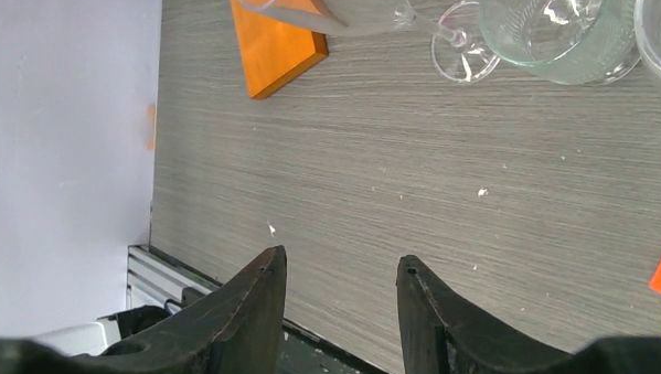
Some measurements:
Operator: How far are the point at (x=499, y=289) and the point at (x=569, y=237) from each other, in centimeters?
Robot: 7.1 cm.
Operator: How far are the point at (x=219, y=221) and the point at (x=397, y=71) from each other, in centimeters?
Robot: 34.3 cm.
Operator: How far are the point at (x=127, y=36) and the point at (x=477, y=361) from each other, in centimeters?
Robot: 88.4 cm.
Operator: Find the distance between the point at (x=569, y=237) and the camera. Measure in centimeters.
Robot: 33.5 cm.
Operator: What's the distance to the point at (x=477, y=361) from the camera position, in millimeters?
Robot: 59 mm.
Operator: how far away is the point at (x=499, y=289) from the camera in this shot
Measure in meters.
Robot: 0.374 m.
